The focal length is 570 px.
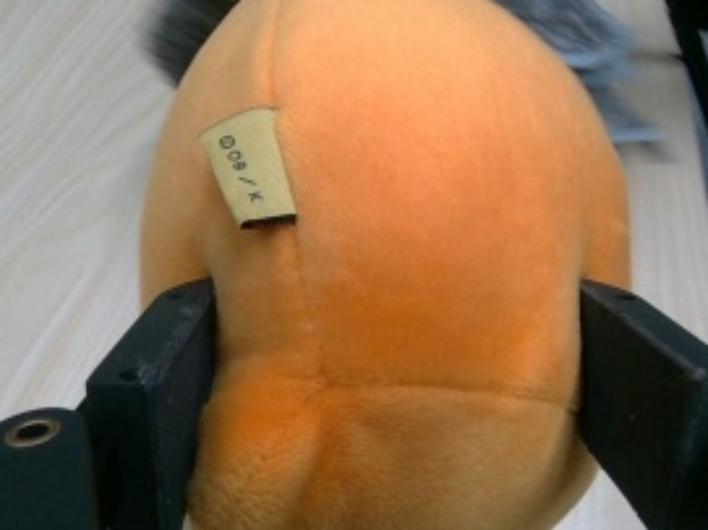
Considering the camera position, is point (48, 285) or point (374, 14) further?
point (48, 285)

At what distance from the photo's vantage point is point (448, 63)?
0.08 m

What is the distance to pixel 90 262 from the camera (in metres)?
0.21

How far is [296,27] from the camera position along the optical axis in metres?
0.08

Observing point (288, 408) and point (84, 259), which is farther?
point (84, 259)

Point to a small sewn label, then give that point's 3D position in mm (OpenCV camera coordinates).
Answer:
[249, 165], at (-14, -13, 77)

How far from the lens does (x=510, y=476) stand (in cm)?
7.5

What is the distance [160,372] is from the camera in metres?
0.07

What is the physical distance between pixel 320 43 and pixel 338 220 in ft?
0.09

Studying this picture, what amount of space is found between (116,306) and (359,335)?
15.0 cm

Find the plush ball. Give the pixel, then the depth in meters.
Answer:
(416, 228), 0.073 meters

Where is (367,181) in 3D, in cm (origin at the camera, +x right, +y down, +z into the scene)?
(0.2, -1.1, 7.4)

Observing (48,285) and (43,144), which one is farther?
(43,144)

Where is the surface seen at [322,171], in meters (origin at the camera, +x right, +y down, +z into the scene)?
(-0.004, -0.012, 0.075)

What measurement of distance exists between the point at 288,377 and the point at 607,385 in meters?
0.04

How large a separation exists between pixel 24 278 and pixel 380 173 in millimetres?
178

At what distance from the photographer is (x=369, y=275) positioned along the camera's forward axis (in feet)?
0.24

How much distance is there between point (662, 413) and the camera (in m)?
0.07

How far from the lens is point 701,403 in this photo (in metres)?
0.06
